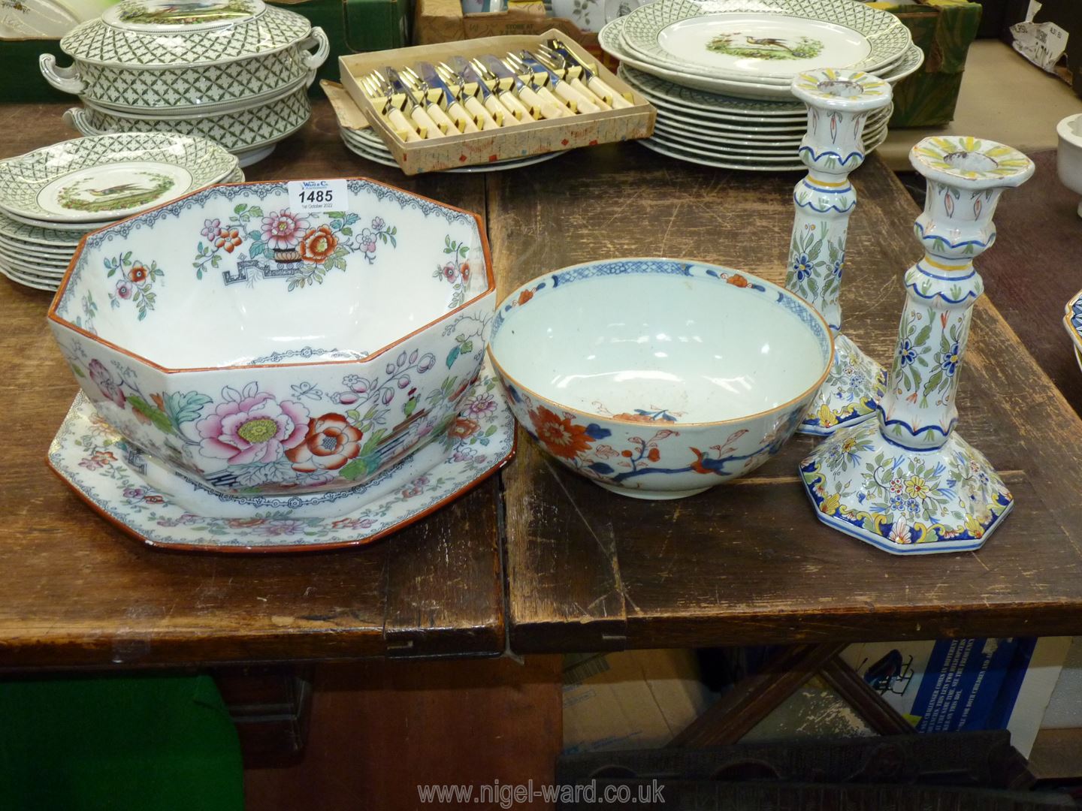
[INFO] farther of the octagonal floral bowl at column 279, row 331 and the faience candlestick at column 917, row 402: octagonal floral bowl
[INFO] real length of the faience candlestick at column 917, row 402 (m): 0.26
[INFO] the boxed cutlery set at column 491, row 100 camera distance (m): 1.45
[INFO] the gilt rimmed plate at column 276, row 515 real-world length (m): 0.27
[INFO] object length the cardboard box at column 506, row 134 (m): 0.26
